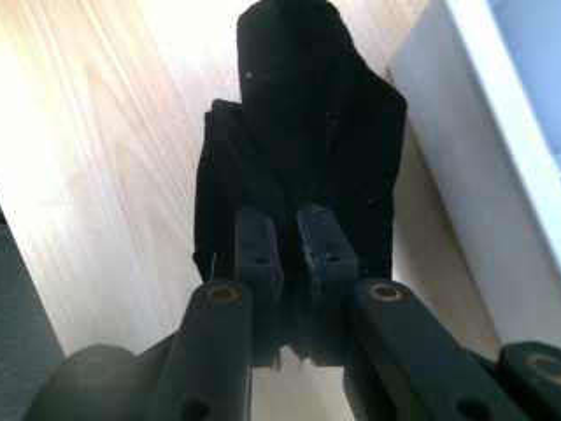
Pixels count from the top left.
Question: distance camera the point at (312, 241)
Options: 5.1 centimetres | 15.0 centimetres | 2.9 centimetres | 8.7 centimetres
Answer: 8.7 centimetres

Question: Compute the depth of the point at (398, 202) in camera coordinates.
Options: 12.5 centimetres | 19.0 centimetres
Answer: 19.0 centimetres

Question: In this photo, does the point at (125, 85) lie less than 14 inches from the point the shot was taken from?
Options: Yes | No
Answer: Yes

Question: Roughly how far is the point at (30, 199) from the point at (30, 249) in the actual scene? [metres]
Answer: 0.026 metres.

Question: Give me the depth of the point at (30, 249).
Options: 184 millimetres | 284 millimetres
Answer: 184 millimetres

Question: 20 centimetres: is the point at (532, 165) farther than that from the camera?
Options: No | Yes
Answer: No

